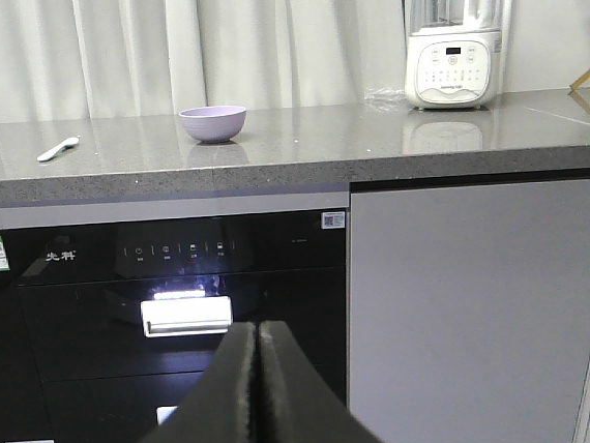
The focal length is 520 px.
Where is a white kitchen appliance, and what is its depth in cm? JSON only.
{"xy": [455, 36], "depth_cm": 112.7}
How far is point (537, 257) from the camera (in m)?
0.909
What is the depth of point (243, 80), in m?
1.414
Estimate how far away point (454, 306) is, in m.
0.948
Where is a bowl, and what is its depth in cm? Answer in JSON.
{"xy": [218, 123], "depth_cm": 96.5}
